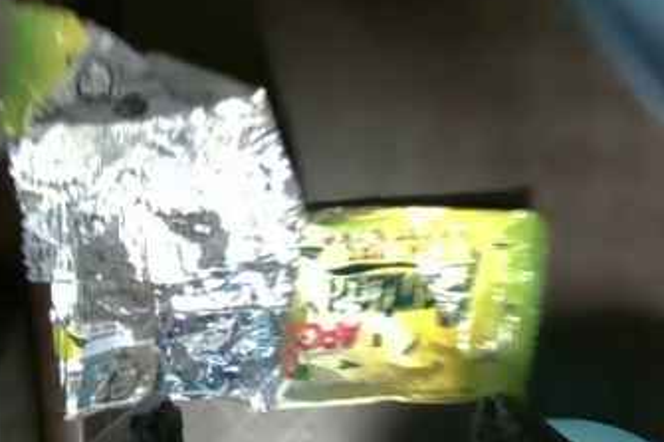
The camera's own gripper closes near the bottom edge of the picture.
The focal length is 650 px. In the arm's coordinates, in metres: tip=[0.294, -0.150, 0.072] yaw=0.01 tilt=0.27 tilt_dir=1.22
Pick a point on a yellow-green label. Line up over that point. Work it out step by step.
Yellow-green label: pixel (417, 302)
Going straight down, the gripper lands at: (291, 271)
Offset right in the image ≈ 0.034 m
Offset up in the image ≈ -0.009 m
Image right, in the arm's axes = (cos(yaw), sin(yaw)) = (cos(0.01), sin(0.01)) = (1.000, 0.010)
Image up, in the arm's axes = (-sin(yaw), cos(yaw)) = (-0.010, 1.000)
Move = offset right × image right + offset up × image up = 0.034 × (1.000, 0.010) + (-0.009) × (-0.010, 1.000) = (0.034, -0.009) m
New position = tip + move = (0.294, -0.150) + (0.034, -0.009) = (0.328, -0.159) m
Distance to move = √(0.034² + (-0.009)²) = 0.035 m
Lined up before moving (within 0.02 m)? 0.035 ≥ 0.02, so no
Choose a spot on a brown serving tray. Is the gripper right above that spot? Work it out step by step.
Brown serving tray: pixel (446, 100)
Going straight down, the gripper lands at: (291, 271)
Offset right in the image ≈ 0.041 m
Offset up in the image ≈ 0.045 m
Image right, in the arm's axes = (cos(yaw), sin(yaw)) = (cos(0.01), sin(0.01)) = (1.000, 0.010)
Image up, in the arm's axes = (-sin(yaw), cos(yaw)) = (-0.010, 1.000)
Move = offset right × image right + offset up × image up = 0.041 × (1.000, 0.010) + 0.045 × (-0.010, 1.000) = (0.041, 0.045) m
New position = tip + move = (0.294, -0.150) + (0.041, 0.045) = (0.335, -0.105) m
Distance to move = √(0.041² + 0.045²) = 0.061 m
Lined up (within 0.02 m)? 0.061 ≥ 0.02, so no
